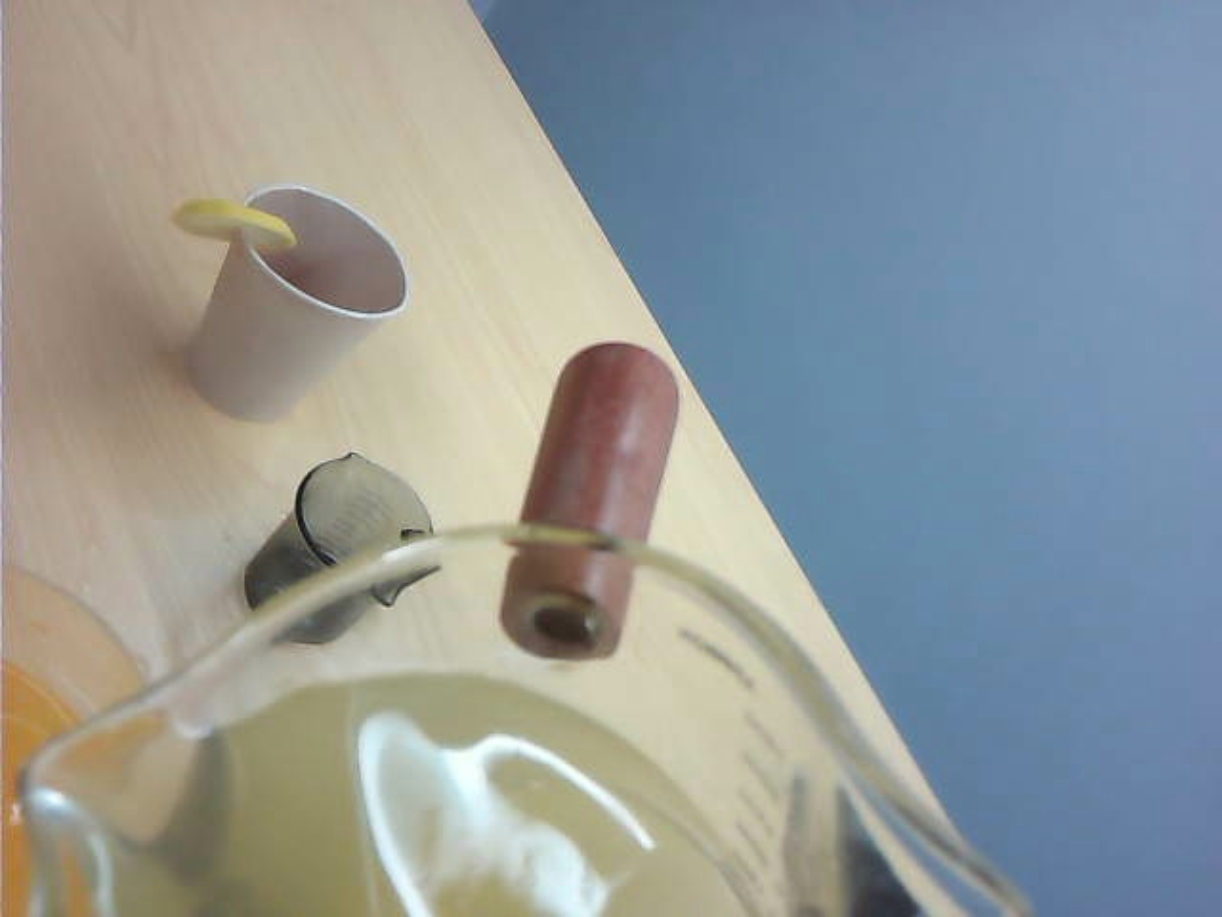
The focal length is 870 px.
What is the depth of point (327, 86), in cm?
62.5
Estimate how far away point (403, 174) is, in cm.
62.6
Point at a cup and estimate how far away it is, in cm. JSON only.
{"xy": [291, 310], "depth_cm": 35.6}
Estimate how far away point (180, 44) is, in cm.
54.4
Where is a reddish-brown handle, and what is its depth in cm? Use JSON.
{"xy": [600, 463], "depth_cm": 10.4}
